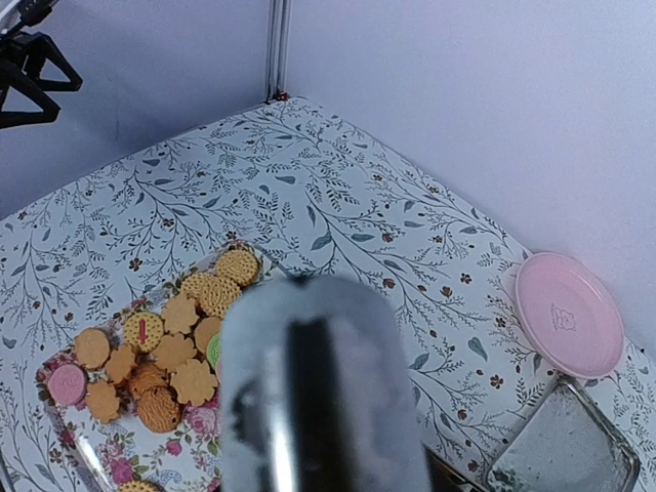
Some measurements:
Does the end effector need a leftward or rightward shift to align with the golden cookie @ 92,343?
Left for the golden cookie @ 92,343.
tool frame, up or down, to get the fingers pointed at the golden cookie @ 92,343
It's down in the gripper's frame.
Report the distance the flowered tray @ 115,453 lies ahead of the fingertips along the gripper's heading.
70 millimeters from the fingertips.
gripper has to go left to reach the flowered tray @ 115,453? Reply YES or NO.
YES
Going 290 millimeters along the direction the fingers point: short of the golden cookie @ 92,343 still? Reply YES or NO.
NO
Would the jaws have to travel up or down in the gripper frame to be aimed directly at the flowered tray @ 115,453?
The gripper should go down.
